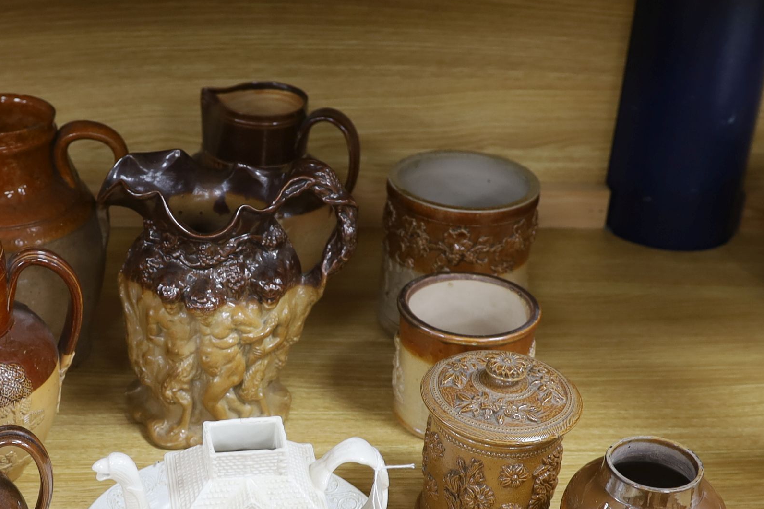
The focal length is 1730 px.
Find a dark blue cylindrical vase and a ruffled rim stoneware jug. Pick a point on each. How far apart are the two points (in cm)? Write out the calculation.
Dark blue cylindrical vase: pixel (696, 74), depth ~ 160.8 cm
Ruffled rim stoneware jug: pixel (218, 284), depth ~ 131.7 cm
Gap in the image plane ~ 48.8 cm
Depth gap = 160.8 - 131.7 = 29.1 cm
Total distance = sqrt(gap in the image plane**2 + depth gap**2) = sqrt(48.8**2 + 29.1**2) = 56.8 cm
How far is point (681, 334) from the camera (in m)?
1.57
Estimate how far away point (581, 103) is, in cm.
169.9
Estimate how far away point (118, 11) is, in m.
1.61
